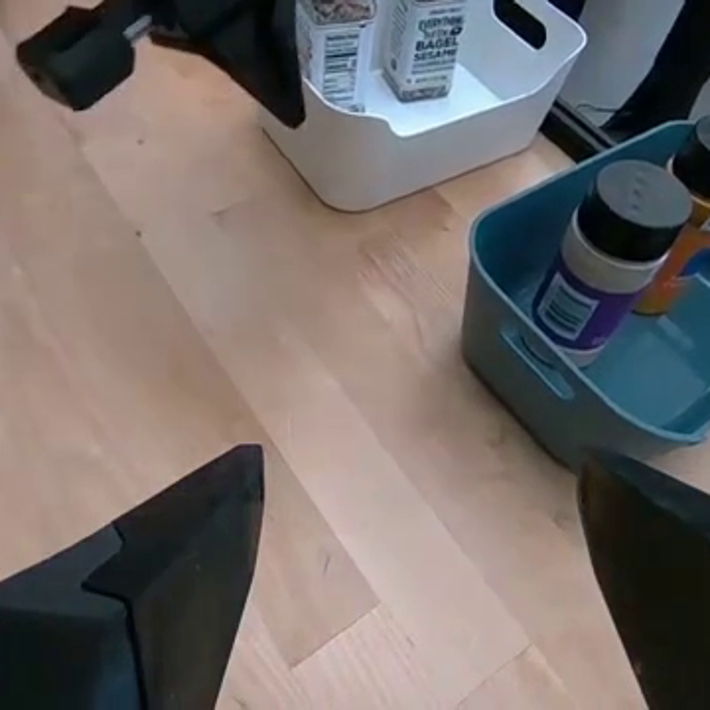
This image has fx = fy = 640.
Looking at the wrist feed, should the fingers be moved up or down to point at the white bin at <405, 109>?
A: down
B: up
=> B
For the blue bin at <673, 296>, what's the left/right correction for the gripper?
A: left: 172 millimeters
B: right: 172 millimeters
=> B
depth from camera for the blue bin at <673, 296>
A: 1295 millimeters
B: 375 millimeters
C: 2408 millimeters
D: 697 millimeters
=> B
If we only count the gripper's forward direction, how far is the white bin at <405, 109> from the fingertips?
A: 4016 millimeters
B: 883 millimeters
C: 1884 millimeters
D: 414 millimeters
=> D
